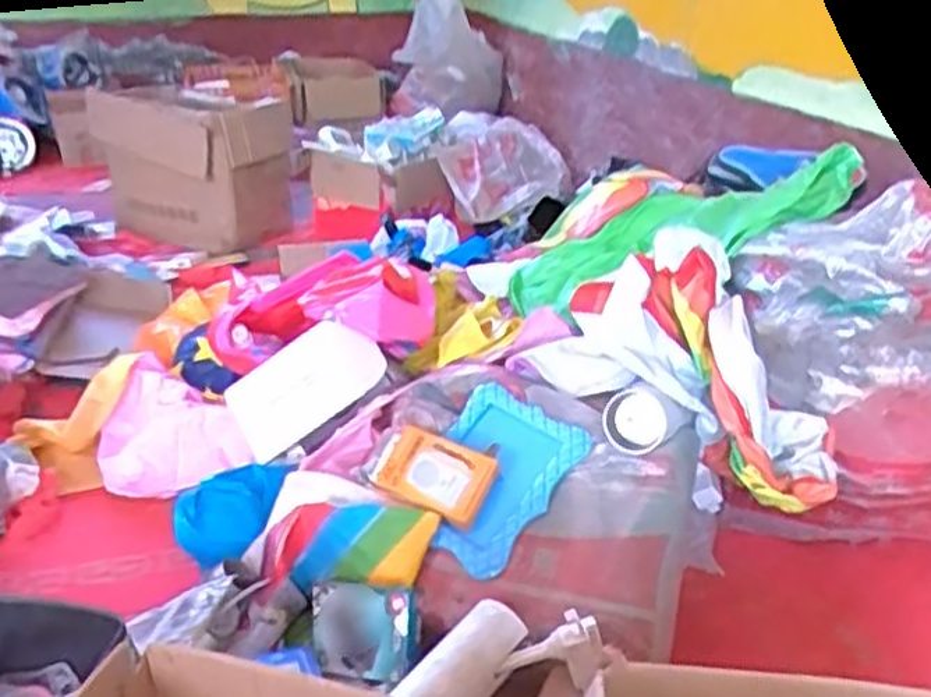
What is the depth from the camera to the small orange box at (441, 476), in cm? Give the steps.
Opposite edges: (382, 452), (486, 496)
Real span across the line of sight: about 14.1 cm
Span in the image = sqrt((486 - 382)^2 + (496 - 452)^2) = 113 px
Focal length: about 900 px
Distance = focal length * real span / span in the image = 900 * 14.1 / 113 = 112.3 cm
